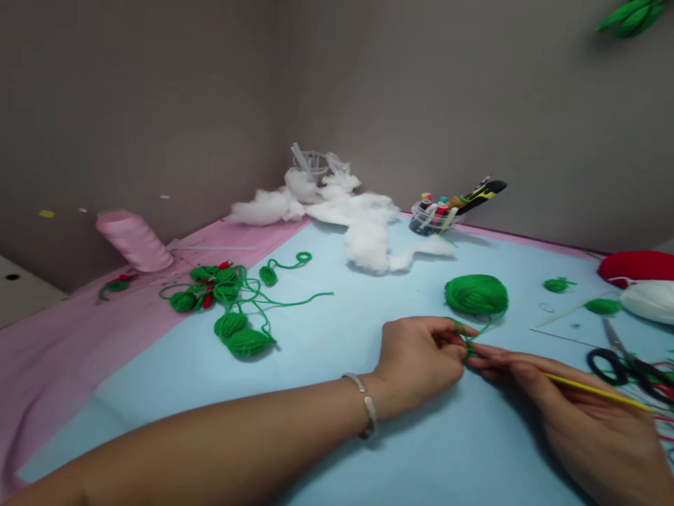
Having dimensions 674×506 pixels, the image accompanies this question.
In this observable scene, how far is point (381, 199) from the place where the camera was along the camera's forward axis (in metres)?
0.49

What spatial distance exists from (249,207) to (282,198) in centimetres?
6.8

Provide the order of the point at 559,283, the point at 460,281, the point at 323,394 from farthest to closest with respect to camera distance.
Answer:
the point at 559,283
the point at 460,281
the point at 323,394

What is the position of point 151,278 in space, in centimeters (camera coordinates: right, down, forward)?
(-27.0, 4.9, 29.8)

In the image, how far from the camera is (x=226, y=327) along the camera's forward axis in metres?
0.23

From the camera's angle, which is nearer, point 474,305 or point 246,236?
point 474,305

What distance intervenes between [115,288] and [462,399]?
0.44m

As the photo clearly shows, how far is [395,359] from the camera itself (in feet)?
0.65

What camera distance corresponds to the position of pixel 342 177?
48.4 cm

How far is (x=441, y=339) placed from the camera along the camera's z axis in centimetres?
25.6

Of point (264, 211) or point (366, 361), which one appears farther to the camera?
point (264, 211)

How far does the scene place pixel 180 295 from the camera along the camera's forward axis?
0.829 feet

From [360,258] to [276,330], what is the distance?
0.588 feet

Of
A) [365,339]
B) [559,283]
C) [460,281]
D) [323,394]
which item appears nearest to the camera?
[323,394]

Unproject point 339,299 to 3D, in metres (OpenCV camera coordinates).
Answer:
(0.002, 0.085, 0.306)

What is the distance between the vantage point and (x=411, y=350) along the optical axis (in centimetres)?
20.1

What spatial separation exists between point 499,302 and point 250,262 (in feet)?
1.12

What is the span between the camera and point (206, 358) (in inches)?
8.45

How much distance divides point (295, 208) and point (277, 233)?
7.6 cm

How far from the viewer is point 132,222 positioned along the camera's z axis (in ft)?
0.82

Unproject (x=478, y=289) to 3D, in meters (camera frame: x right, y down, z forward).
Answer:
(0.170, 0.058, 0.282)

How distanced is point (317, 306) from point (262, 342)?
0.09 metres

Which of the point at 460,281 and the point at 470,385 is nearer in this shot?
the point at 470,385
